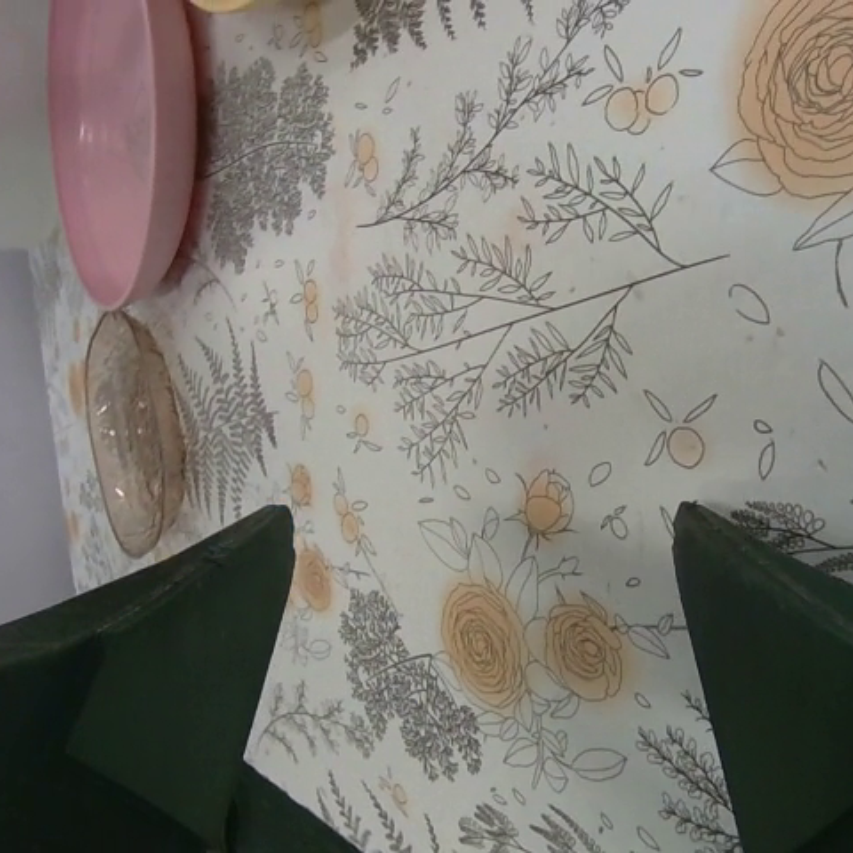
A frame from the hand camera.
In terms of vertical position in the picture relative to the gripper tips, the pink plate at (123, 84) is further up.
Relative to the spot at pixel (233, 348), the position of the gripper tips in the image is lower.
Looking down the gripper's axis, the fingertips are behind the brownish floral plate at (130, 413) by 21 cm.
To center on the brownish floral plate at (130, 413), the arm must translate left.
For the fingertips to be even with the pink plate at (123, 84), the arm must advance 33 cm.
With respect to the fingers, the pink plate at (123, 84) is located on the left.
